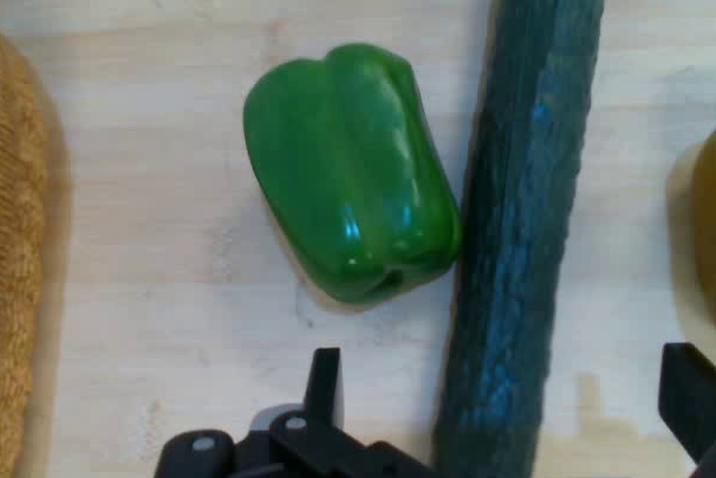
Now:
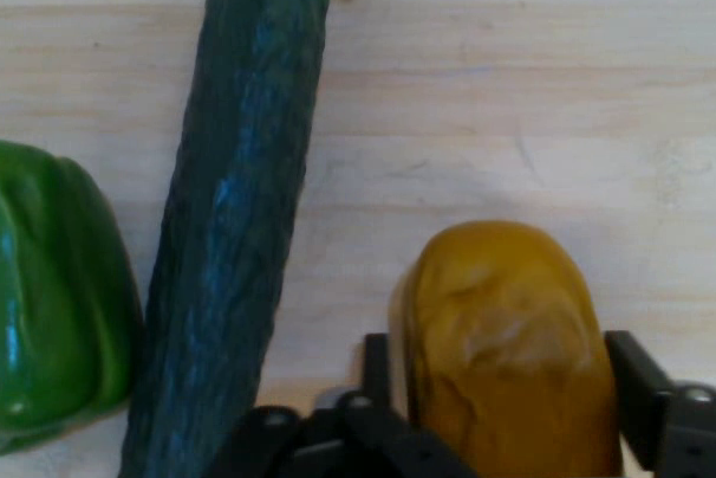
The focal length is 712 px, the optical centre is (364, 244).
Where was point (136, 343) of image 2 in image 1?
[464, 214]
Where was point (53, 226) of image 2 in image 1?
[418, 112]
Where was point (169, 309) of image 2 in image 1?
[502, 178]
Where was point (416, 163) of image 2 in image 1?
[680, 68]
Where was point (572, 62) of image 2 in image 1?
out of view
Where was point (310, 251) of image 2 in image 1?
[589, 145]
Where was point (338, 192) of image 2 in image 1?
[611, 96]
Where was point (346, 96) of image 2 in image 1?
[612, 17]
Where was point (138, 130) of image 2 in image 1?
[435, 57]
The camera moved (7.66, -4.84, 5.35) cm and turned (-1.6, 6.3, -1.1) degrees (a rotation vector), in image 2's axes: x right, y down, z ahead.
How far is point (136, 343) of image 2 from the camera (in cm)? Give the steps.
Match in image 1: (464, 214)
Lens distortion: small
Without the rotation = (464, 214) rotated by (1.6, -6.3, 1.1) degrees = (386, 196)
Disparity in x = 386 - 136 = 250 px
Pixels from centre = 386 - 364 = 22 px
Depth = (focal length * move right - pixels from centre * move ahead) / disparity = (712 * 7.66 - 22 * 5.35) / 250 = (5453.92 - 117.7) / 250 = 5336.22 / 250 = 21.3 cm
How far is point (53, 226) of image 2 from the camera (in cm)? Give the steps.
Match in image 1: (418, 112)
Lens distortion: small
Without the rotation = (418, 112) rotated by (1.6, -6.3, 1.1) degrees = (342, 92)
Disparity in x = 342 - 53 = 289 px
Pixels from centre = 342 - 364 = -22 px
Depth = (focal length * move right - pixels from centre * move ahead) / disparity = (712 * 7.66 - (-22) * 5.35) / 289 = (5453.92 - (-117.7)) / 289 = 5571.62 / 289 = 19.3 cm
